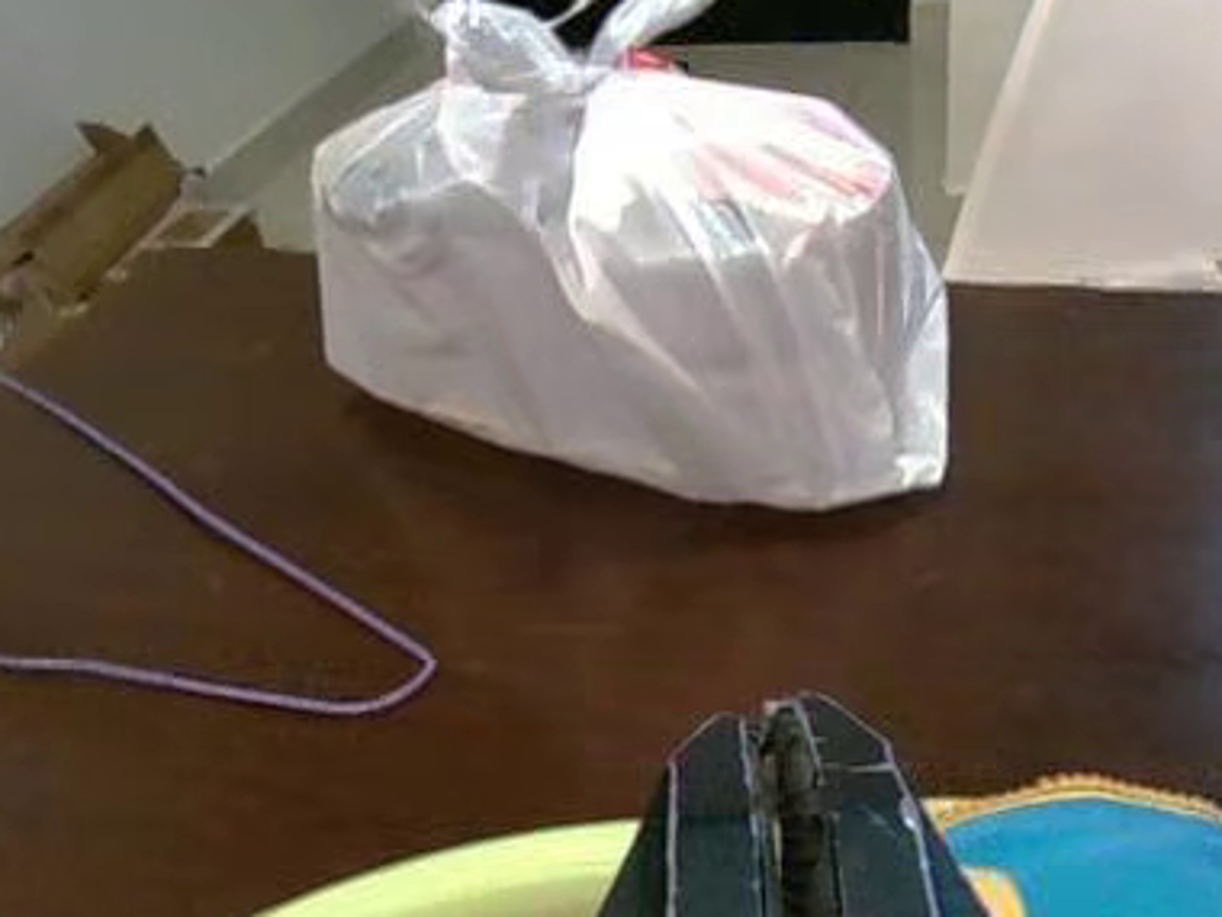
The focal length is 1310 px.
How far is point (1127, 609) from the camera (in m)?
0.41
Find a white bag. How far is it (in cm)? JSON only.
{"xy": [625, 268], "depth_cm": 40.2}
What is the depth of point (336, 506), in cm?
48.0
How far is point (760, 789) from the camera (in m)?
0.10
